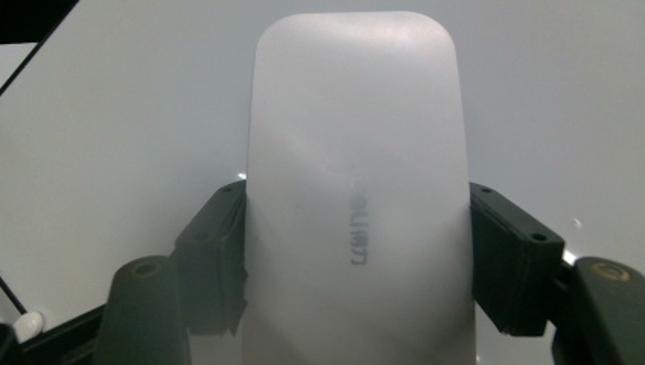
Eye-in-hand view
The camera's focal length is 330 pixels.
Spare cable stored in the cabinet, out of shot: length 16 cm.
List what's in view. A pale object with rounded corners and faint dark markings, two dark gripper fingers, a plain light surface, and a small white thing with a dark line by it at the left edge.
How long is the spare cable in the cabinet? The spare cable is 16 cm long.
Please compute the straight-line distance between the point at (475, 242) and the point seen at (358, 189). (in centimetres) 3.3 centimetres
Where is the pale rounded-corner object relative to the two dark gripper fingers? It's between the two dark gripper fingers.
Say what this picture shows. A close view of a dark two-finger gripper with a smooth pale rounded-corner object between its fingers, against a plain light surface.
